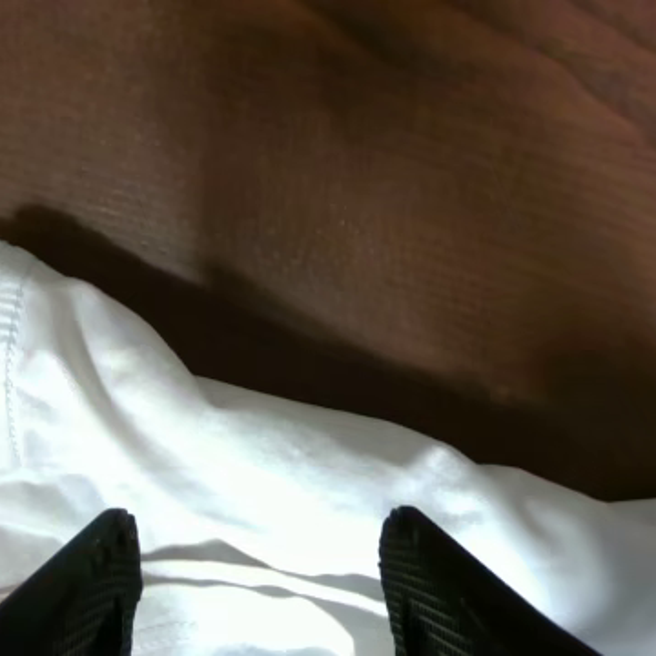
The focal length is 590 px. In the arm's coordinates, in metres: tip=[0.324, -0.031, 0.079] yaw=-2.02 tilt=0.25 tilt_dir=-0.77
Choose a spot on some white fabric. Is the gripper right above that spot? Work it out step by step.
White fabric: pixel (71, 427)
Where the gripper would land: (237, 384)
Offset right in the picture ~ -0.048 m
Offset up in the picture ~ -0.012 m
Picture right, in the arm's axes = (cos(yaw), sin(yaw)) = (cos(-2.02), sin(-2.02)) = (-0.434, -0.901)
Picture up, in the arm's axes = (-sin(yaw), cos(yaw)) = (0.901, -0.434)
Move = offset right * picture right + offset up * picture up = -0.048 * (-0.434, -0.901) + (-0.012) * (0.901, -0.434) = (0.010, 0.048) m
Goal = tip + move = (0.324, -0.031) + (0.010, 0.048) = (0.334, 0.017) m
Distance to move = sqrt(0.010**2 + 0.048**2) = 0.049 m
Lined up (within 0.02 m)? 0.049 >= 0.02, so no
